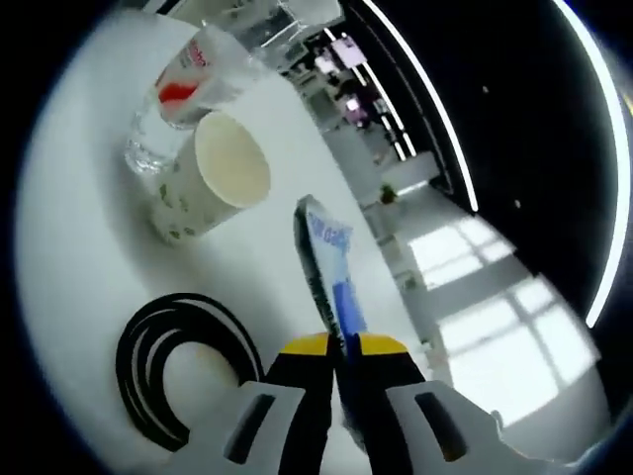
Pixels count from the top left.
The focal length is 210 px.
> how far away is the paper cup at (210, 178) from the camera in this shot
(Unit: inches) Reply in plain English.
The range from the camera to the paper cup at (210, 178) is 3.5 in.
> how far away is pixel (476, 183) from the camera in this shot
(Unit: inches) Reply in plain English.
The range from the camera to pixel (476, 183) is 139.8 in.
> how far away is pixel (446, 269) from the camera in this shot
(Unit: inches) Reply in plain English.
The range from the camera to pixel (446, 269) is 125.6 in.
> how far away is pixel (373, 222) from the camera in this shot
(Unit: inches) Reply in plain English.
The range from the camera to pixel (373, 222) is 127.9 in.
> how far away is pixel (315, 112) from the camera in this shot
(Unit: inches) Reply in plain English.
The range from the camera to pixel (315, 112) is 76.4 in.
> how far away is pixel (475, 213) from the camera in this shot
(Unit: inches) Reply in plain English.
The range from the camera to pixel (475, 213) is 158.6 in.
